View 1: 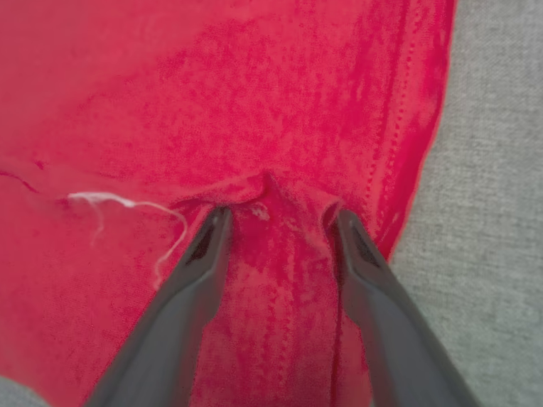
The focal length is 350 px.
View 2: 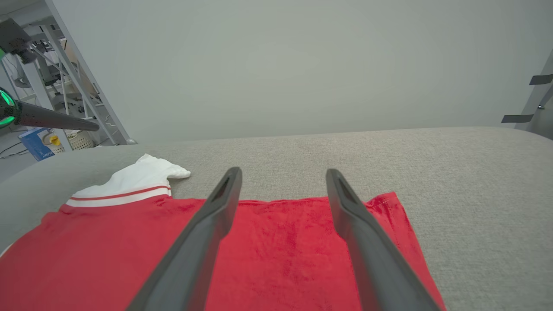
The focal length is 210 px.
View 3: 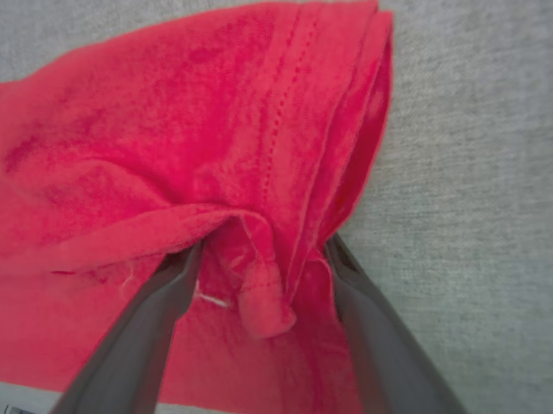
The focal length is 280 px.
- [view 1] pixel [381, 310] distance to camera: 0.07 metres
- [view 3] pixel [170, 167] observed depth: 0.10 metres
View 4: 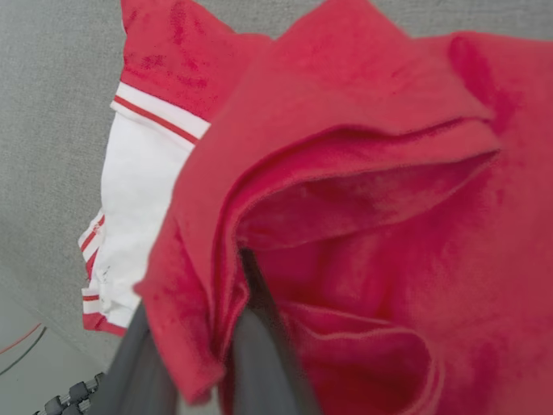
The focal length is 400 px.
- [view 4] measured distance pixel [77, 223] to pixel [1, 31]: 0.28 metres
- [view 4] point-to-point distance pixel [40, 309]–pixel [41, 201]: 0.08 metres
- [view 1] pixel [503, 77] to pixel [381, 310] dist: 0.08 metres
